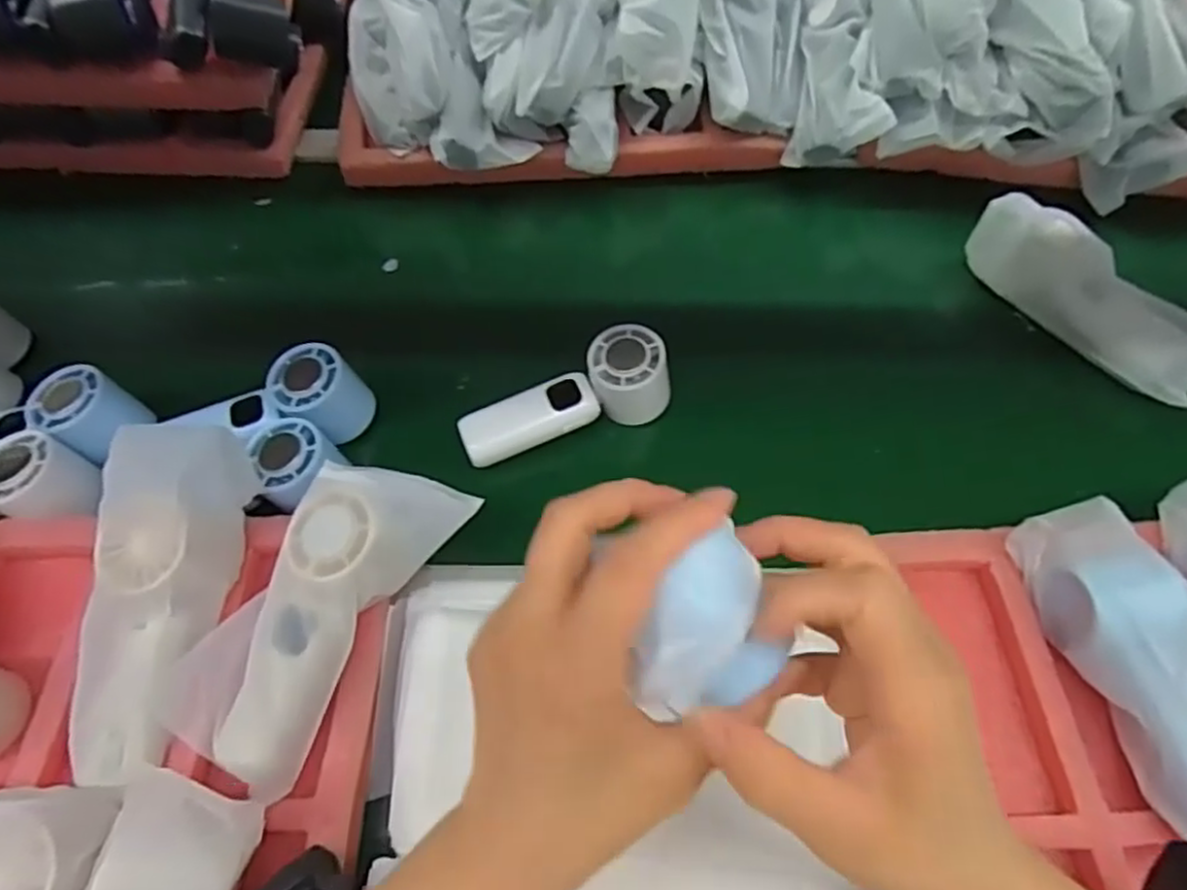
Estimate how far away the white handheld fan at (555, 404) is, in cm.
50.2
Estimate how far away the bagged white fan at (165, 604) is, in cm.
39.6
